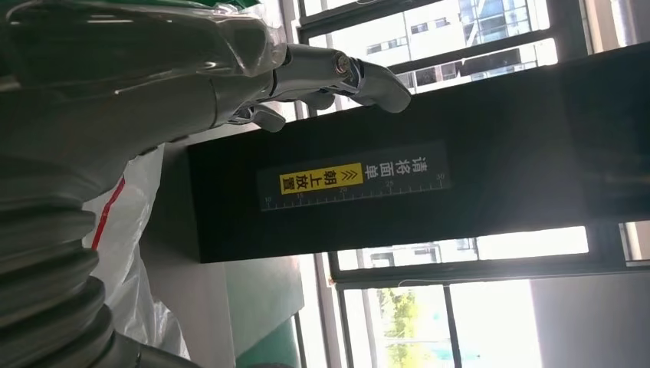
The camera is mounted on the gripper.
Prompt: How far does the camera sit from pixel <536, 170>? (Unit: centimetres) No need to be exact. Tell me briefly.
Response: Measured from the camera, pixel <536, 170> is 26 centimetres away.

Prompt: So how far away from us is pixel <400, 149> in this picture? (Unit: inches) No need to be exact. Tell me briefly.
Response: In camera coordinates, pixel <400, 149> has a depth of 11 inches.

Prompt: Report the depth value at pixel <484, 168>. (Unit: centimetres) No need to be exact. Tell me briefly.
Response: The estimated depth of pixel <484, 168> from the camera is 27 centimetres.

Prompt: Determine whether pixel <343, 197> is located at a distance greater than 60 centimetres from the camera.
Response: No.

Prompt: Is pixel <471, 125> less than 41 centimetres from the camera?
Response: Yes.

